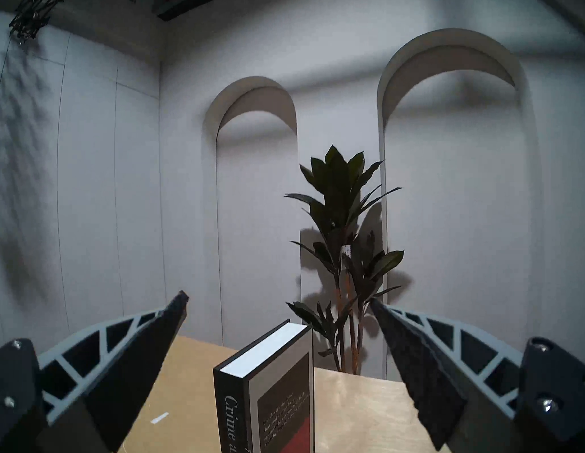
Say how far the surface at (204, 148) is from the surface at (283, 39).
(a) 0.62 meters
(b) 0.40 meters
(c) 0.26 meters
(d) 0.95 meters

(d)

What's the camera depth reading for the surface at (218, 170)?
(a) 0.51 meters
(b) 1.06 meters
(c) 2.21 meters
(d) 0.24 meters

(c)

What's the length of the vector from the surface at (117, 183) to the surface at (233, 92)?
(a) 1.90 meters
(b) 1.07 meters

(b)

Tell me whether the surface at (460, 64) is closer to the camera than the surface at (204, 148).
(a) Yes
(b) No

(a)

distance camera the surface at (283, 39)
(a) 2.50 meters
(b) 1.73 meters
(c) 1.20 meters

(b)

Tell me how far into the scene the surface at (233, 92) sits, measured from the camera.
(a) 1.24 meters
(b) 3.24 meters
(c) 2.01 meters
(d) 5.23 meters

(c)

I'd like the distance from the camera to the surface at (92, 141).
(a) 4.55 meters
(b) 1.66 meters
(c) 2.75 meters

(b)

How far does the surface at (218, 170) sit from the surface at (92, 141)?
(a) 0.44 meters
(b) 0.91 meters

(b)

